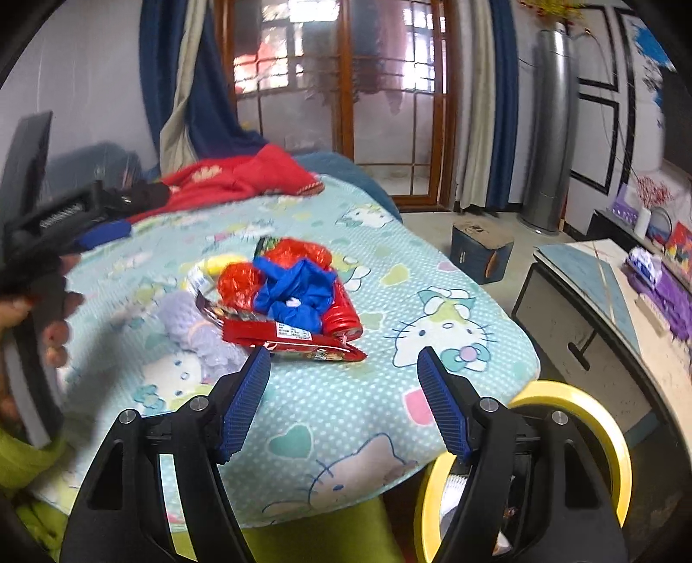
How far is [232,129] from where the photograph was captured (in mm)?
1295

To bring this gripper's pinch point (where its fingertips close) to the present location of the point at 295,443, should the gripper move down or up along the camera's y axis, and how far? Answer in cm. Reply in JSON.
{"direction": "down", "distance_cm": 6.9}

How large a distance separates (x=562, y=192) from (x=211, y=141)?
8.423ft

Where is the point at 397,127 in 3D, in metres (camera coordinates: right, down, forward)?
(0.409, -1.191, 1.740)

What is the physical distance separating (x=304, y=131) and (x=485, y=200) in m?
1.459

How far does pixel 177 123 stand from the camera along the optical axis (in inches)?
37.76

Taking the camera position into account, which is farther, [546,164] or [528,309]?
[546,164]

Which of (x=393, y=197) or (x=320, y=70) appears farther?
(x=393, y=197)

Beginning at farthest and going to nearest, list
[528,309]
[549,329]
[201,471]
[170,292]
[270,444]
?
1. [528,309]
2. [549,329]
3. [170,292]
4. [270,444]
5. [201,471]

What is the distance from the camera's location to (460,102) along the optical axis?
59.41 inches

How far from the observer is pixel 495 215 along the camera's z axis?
1977 mm

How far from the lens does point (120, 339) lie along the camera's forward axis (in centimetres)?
22.3

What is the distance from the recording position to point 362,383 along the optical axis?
0.621 ft

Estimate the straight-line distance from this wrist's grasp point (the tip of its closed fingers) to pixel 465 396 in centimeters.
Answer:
6.5

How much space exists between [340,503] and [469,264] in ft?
4.097

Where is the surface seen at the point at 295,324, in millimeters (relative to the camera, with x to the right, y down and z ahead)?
(-40, 33, 217)

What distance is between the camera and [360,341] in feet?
0.763

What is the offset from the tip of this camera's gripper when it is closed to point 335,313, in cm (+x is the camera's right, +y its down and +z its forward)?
(-0.8, -1.1, 9.7)

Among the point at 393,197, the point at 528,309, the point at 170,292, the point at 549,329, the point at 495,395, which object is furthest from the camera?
the point at 393,197

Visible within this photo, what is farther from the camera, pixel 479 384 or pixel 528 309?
pixel 528 309

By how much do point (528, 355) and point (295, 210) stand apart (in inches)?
17.92

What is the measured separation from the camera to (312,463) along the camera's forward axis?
144 millimetres

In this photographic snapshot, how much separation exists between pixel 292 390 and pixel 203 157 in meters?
1.360

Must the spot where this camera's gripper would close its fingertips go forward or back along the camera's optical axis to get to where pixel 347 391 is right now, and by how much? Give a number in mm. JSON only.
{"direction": "forward", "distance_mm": 55}

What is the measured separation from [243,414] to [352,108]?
6.353 feet

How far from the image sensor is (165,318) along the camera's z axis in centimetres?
20.6

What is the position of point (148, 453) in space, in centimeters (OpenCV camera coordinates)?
(-6.3, 5.5, 5.5)
